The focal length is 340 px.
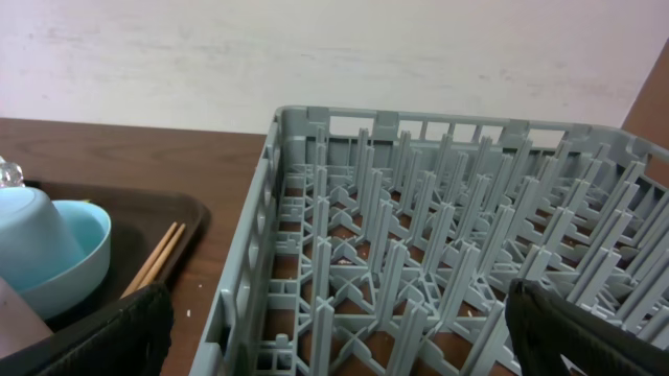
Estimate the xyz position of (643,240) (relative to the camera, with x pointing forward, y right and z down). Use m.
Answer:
(0.376, 0.349, 0.061)

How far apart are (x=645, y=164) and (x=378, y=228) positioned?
384mm

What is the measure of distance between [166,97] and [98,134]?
12.5cm

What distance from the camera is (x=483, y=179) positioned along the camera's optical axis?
34.0 centimetres

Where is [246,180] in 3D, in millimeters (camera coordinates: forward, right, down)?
(470, -118, -9)

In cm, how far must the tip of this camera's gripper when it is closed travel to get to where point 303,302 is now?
19.5

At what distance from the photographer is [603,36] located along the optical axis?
52.0 cm

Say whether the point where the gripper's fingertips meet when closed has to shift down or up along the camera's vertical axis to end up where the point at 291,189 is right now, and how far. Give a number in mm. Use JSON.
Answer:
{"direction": "up", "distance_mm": 31}

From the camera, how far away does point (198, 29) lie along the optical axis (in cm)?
52.2

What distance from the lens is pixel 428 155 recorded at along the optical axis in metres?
0.474

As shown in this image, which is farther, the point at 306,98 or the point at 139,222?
the point at 306,98

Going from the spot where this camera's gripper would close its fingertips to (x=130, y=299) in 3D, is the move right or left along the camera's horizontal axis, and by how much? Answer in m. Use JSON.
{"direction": "left", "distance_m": 0.049}

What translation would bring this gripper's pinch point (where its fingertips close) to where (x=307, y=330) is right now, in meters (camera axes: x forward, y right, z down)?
(0.167, -0.018, 0.077)

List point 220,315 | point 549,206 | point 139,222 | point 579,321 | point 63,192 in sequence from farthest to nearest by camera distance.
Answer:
point 549,206
point 63,192
point 139,222
point 220,315
point 579,321

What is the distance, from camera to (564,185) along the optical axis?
0.488 metres

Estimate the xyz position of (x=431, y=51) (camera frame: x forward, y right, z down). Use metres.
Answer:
(0.535, 0.158, -0.214)

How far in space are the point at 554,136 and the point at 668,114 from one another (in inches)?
7.29

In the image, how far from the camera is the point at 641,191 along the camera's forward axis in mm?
411

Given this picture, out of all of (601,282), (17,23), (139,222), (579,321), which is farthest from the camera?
(17,23)

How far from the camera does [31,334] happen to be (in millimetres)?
199

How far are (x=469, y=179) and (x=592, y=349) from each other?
0.436 meters

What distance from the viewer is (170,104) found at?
1.916 feet

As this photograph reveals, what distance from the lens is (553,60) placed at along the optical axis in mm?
539

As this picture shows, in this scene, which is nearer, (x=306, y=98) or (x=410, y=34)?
(x=410, y=34)

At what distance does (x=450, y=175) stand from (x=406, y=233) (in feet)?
0.459

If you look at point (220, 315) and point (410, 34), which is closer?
point (220, 315)

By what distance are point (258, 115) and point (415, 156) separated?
29.4 centimetres
